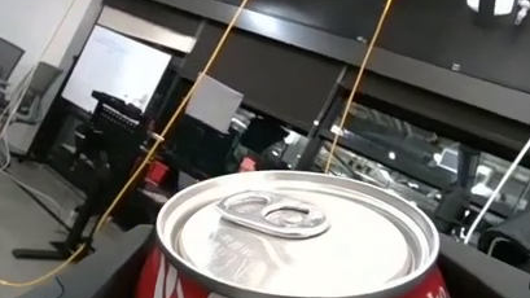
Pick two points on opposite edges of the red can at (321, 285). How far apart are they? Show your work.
Real size ≈ 5.7 cm
Opposite edges: (138, 285), (443, 285)
Apparent size = 443 - 138 = 305 px
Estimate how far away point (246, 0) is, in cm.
413.3
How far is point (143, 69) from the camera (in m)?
4.25
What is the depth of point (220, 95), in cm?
379.6
